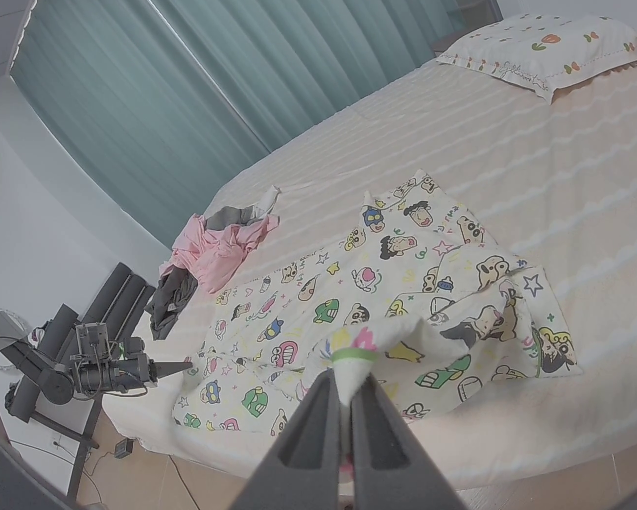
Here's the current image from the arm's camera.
Prompt: Which is closer: the point at (173, 182), the point at (257, 121)?
Response: the point at (257, 121)

Prompt: Which one is closer up, the point at (206, 160) or the point at (294, 125)?
Response: the point at (294, 125)

Prompt: Which is nearer in depth, the point at (173, 183) or the point at (185, 58)?
Response: the point at (185, 58)

